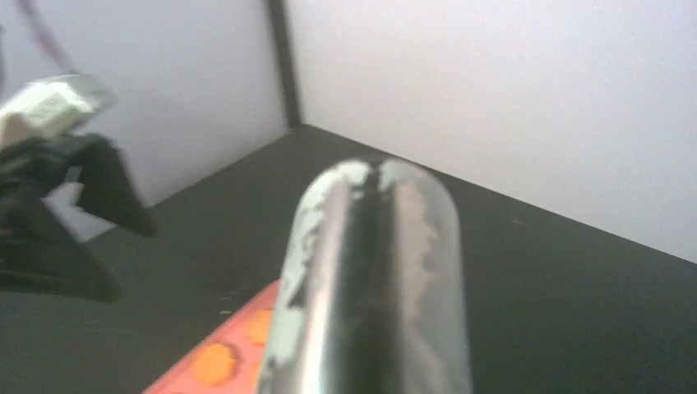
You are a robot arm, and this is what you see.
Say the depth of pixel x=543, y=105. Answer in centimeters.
47 centimeters
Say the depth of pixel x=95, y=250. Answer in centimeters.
52 centimeters
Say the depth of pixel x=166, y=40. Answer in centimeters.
57 centimeters
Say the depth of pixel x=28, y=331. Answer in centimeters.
42 centimeters
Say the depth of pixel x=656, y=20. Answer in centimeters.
36 centimeters
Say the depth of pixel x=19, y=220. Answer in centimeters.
21 centimeters
